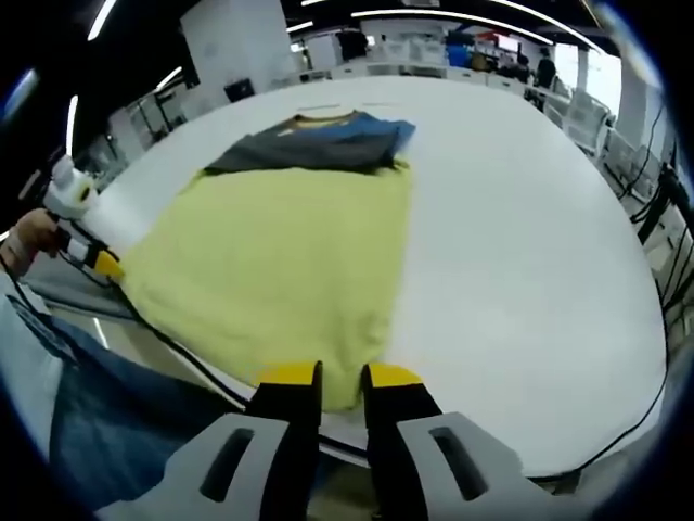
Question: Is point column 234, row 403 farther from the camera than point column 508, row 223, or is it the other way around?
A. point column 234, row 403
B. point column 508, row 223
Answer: B

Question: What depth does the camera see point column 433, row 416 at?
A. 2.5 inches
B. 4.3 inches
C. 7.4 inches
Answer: A

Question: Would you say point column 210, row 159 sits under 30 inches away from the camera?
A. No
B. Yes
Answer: B

